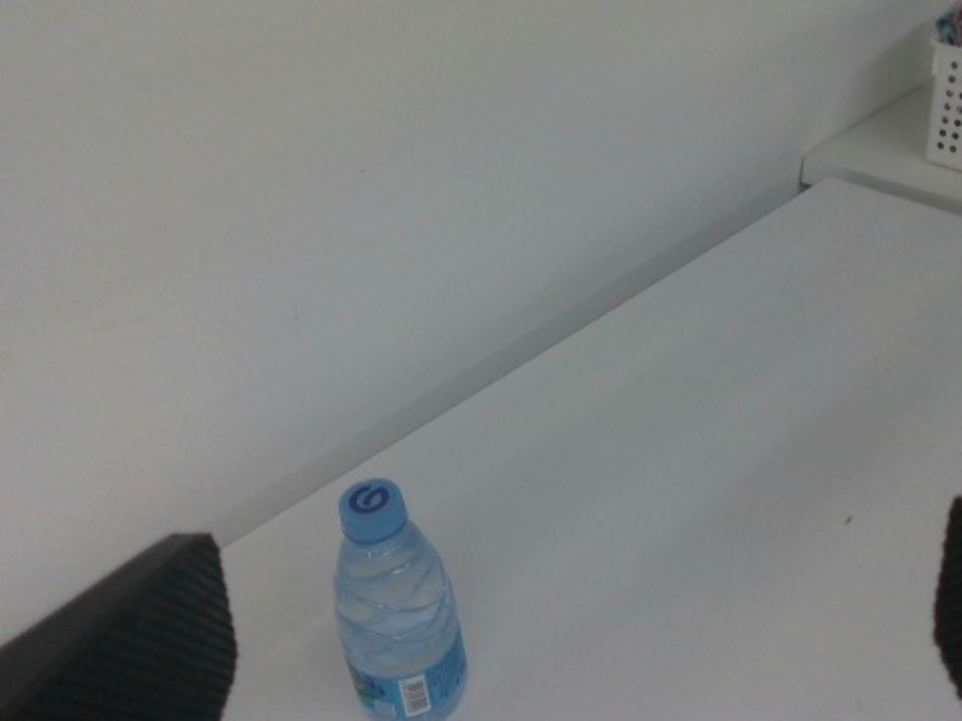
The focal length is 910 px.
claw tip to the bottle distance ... 365 mm.
